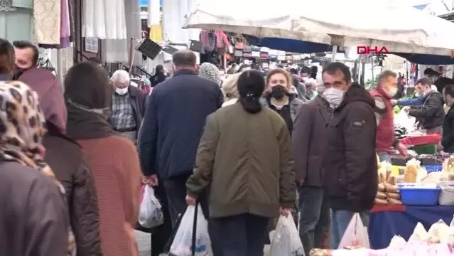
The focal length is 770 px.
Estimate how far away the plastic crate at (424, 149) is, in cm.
1145.3
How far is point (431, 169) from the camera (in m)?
9.141
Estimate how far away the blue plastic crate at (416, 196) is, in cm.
731.2
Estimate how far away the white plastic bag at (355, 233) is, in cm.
661.3
